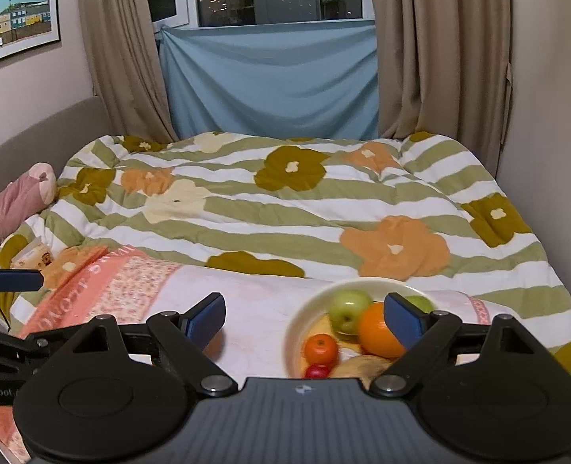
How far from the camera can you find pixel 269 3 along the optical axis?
1155 millimetres

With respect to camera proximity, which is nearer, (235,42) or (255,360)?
(255,360)

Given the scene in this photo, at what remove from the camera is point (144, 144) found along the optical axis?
4.655 feet

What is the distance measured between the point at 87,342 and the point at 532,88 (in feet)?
4.54

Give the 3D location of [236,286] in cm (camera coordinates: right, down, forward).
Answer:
(-7.0, 7.8, 41.4)

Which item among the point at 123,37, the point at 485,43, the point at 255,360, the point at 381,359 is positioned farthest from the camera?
the point at 123,37

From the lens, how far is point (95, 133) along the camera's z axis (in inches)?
52.20

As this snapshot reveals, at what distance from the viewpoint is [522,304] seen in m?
0.47

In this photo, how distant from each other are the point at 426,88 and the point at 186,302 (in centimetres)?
111.2

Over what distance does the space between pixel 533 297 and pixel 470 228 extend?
282 mm

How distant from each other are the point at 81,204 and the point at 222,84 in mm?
946

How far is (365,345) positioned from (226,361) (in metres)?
0.16

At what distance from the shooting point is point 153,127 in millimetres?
1475

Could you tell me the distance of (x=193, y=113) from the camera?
5.073 feet

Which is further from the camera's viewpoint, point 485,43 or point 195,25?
point 195,25

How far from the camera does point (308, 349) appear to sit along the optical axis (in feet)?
0.96

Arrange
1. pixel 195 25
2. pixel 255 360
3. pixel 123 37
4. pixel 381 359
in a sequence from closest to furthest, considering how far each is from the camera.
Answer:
1. pixel 381 359
2. pixel 255 360
3. pixel 123 37
4. pixel 195 25

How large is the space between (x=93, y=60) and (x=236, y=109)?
37.26 inches

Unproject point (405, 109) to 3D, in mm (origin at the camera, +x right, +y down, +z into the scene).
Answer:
(482, -498, 1059)

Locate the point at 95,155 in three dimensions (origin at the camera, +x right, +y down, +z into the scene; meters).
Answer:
(-0.899, -0.351, 1.149)

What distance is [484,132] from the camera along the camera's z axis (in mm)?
1118

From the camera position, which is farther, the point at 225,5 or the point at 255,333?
the point at 225,5

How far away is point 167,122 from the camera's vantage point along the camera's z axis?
4.861 ft
